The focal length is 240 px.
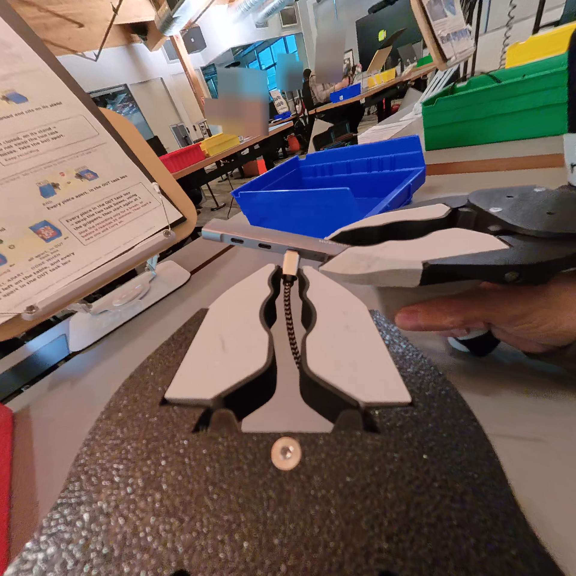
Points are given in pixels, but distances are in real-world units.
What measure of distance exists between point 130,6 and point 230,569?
759.2 centimetres

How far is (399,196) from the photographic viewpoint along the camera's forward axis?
374mm

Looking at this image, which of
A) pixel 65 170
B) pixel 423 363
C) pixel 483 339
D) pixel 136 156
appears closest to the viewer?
pixel 423 363

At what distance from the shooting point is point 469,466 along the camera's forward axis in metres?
0.05

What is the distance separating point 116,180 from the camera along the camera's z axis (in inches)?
14.82

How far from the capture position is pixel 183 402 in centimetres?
6.2

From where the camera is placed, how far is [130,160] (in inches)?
15.42

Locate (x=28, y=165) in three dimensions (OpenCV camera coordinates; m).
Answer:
(-0.352, -0.166, 0.327)

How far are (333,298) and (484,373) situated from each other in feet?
0.56

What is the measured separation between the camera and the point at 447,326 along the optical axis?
142 mm

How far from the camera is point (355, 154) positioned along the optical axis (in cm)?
48.0

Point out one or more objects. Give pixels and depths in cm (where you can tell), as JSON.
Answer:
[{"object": "blue bin", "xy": [327, 199], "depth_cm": 33.4}, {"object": "braided cable", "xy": [289, 318]}, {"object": "green bin", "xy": [498, 109], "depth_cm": 47.0}, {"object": "silver usb-c plug", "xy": [291, 261], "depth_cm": 14.5}, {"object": "slim grey usb hub", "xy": [265, 241], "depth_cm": 15.3}]

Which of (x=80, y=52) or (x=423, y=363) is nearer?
(x=423, y=363)

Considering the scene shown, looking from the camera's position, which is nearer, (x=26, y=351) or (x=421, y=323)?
(x=421, y=323)

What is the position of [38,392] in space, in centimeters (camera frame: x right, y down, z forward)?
(-35.2, 14.8, 34.1)

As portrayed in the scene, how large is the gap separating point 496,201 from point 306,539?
0.630 ft

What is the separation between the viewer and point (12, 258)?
0.30 m

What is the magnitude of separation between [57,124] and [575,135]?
559 millimetres
